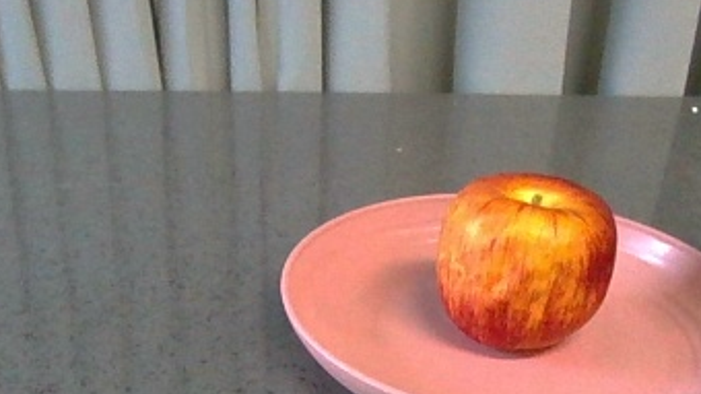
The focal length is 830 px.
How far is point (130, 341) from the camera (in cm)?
35.4
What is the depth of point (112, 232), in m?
0.455
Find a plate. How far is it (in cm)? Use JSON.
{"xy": [673, 343], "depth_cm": 33.8}
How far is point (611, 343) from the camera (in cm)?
34.5
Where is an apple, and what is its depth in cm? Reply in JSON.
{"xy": [526, 250], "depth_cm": 30.0}
